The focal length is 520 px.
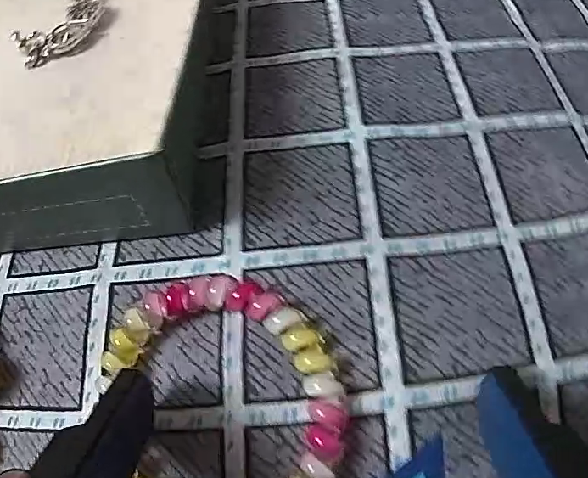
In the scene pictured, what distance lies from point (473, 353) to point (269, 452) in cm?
5.6

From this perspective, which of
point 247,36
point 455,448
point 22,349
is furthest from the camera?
point 247,36

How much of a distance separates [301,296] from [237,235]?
0.027m

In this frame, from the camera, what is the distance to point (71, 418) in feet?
0.410

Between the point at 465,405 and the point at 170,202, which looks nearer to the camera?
the point at 465,405

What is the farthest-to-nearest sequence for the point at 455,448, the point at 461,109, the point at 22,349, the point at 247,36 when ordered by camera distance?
the point at 247,36, the point at 461,109, the point at 22,349, the point at 455,448

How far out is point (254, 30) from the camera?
20.3cm

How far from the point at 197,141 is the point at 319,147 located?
0.039 meters

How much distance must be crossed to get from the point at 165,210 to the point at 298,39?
9.7 cm

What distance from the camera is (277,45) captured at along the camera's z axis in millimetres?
196

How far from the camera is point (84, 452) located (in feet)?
0.263

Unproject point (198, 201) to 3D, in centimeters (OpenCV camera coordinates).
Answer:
(-2.9, -1.1, 15.7)

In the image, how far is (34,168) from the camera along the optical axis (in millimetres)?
171

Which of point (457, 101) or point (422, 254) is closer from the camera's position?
point (422, 254)

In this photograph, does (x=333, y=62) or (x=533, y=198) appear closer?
(x=533, y=198)

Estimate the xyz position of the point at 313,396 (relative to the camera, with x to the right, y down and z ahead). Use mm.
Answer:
(4, 38, 120)

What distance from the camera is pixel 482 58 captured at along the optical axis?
18.3cm

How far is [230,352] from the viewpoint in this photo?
132 mm

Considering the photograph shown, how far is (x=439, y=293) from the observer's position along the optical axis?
135 millimetres

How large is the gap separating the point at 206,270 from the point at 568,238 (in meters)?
0.106

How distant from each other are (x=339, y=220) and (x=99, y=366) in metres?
0.079

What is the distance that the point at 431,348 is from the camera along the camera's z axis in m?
0.126

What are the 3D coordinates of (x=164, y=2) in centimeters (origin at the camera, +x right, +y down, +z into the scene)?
(-6.1, -10.9, 22.0)
